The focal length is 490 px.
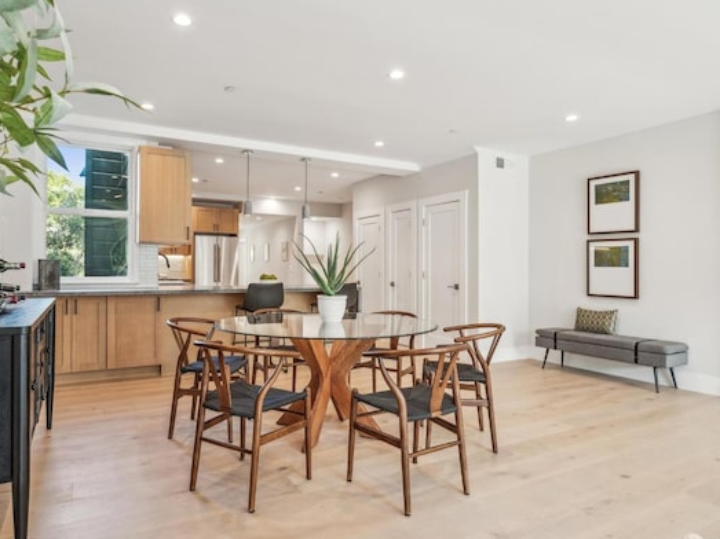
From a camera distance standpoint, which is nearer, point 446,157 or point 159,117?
point 159,117

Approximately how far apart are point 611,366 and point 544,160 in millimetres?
2481

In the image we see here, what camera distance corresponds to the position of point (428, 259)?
660cm

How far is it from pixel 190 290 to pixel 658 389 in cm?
452

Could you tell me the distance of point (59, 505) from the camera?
220cm

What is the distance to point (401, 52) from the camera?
324 cm

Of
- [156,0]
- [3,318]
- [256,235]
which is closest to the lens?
[3,318]

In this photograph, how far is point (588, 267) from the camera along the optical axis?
5521 millimetres

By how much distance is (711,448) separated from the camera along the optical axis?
3166mm

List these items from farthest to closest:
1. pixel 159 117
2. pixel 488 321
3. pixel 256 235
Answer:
pixel 256 235 → pixel 488 321 → pixel 159 117

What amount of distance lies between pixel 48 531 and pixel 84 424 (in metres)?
1.50

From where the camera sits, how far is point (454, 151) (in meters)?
5.87

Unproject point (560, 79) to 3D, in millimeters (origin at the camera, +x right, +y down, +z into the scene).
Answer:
(1494, -1422, 3743)

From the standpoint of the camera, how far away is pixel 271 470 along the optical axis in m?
2.63

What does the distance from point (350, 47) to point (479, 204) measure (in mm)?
3148

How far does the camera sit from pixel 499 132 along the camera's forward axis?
5148 millimetres

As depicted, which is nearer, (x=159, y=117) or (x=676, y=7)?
(x=676, y=7)

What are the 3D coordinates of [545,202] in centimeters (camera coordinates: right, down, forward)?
(222, -80, 603)

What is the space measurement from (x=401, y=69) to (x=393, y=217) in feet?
12.7

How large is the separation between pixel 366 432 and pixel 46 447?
202 centimetres

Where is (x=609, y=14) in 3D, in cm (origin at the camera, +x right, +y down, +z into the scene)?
(139, -143, 281)

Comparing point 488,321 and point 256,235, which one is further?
point 256,235

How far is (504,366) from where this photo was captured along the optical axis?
5701 millimetres
